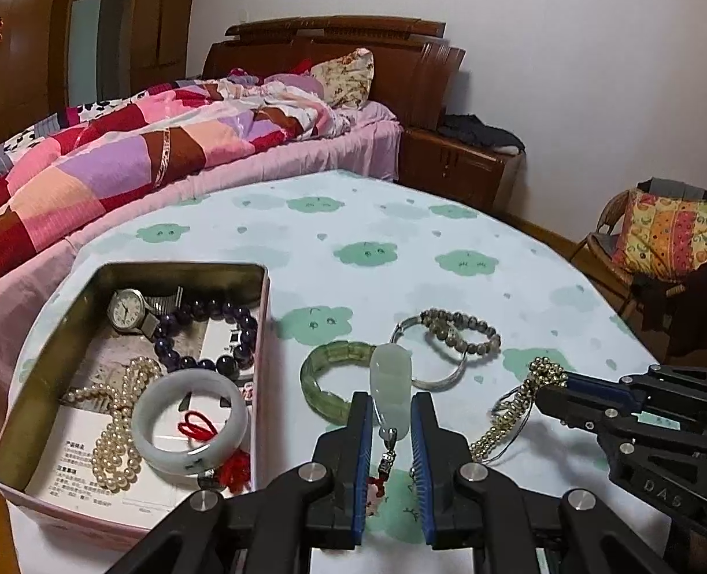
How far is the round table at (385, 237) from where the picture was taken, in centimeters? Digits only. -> 39.5
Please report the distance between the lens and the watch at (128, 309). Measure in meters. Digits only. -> 0.246
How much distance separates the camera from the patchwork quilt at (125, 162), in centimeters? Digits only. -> 74.7
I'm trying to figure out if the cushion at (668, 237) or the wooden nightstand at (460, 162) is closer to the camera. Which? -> cushion
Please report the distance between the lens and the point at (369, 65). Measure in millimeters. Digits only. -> 1633
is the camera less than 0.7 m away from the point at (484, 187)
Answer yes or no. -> No
